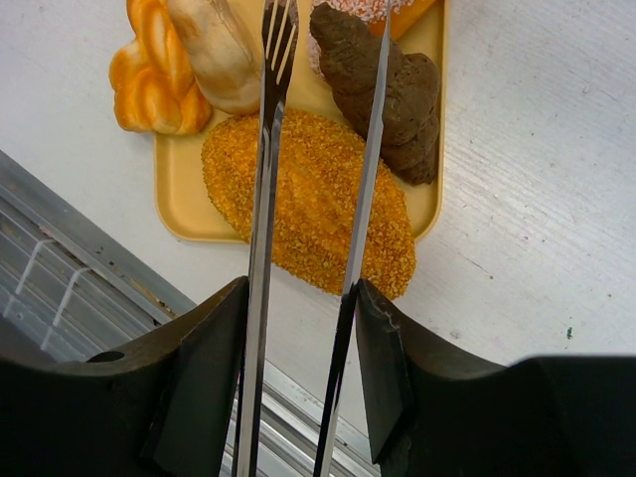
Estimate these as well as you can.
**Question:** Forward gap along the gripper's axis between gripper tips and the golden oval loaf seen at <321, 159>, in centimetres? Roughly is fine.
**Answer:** Close to 10 centimetres.

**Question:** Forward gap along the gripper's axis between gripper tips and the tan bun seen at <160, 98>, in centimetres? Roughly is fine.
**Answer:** Close to 18 centimetres.

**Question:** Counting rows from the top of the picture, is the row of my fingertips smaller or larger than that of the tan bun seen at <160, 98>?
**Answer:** The row number is larger for the fingertips.

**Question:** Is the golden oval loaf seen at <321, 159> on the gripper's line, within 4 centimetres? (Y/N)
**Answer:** Y

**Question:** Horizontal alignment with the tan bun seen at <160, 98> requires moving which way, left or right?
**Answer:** Left!

